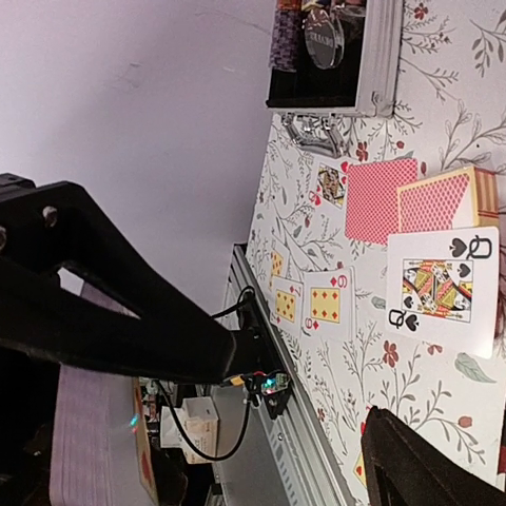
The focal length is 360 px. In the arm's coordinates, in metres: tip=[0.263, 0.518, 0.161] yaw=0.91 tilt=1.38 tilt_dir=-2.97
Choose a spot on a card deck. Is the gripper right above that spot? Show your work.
Card deck: at (433, 306)
Going straight down, the gripper lands at: (235, 435)
Offset right in the image ≈ -0.045 m (as if seen from straight overhead; perspective puts the point's pixel right of the landing spot)
Offset up in the image ≈ 0.041 m
Image right, in the arm's axes = (cos(yaw), sin(yaw)) = (cos(0.91), sin(0.91)) = (0.614, 0.790)
Image up, in the arm's axes = (-sin(yaw), cos(yaw)) = (-0.790, 0.614)
Move = offset right × image right + offset up × image up = -0.045 × (0.614, 0.790) + 0.041 × (-0.790, 0.614) = (-0.060, -0.010) m
Goal = tip + move = (0.263, 0.518) + (-0.060, -0.010) = (0.203, 0.508) m
Length of the move = √((-0.060)² + (-0.010)²) = 0.061 m
Lined up (within 0.02 m)? 0.061 ≥ 0.02, so no
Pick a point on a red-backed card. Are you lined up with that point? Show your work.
Red-backed card: at (374, 183)
Going straight down, the gripper lands at: (235, 435)
Offset right in the image ≈ -0.102 m (as if seen from straight overhead; perspective puts the point's pixel right of the landing spot)
Offset up in the image ≈ 0.145 m
Image right, in the arm's axes = (cos(yaw), sin(yaw)) = (cos(0.91), sin(0.91)) = (0.614, 0.790)
Image up, in the arm's axes = (-sin(yaw), cos(yaw)) = (-0.790, 0.614)
Move = offset right × image right + offset up × image up = -0.102 × (0.614, 0.790) + 0.145 × (-0.790, 0.614) = (-0.177, 0.008) m
Goal = tip + move = (0.263, 0.518) + (-0.177, 0.008) = (0.086, 0.526) m
Length of the move = √((-0.177)² + 0.008²) = 0.177 m
Lined up (within 0.02 m)? 0.177 ≥ 0.02, so no
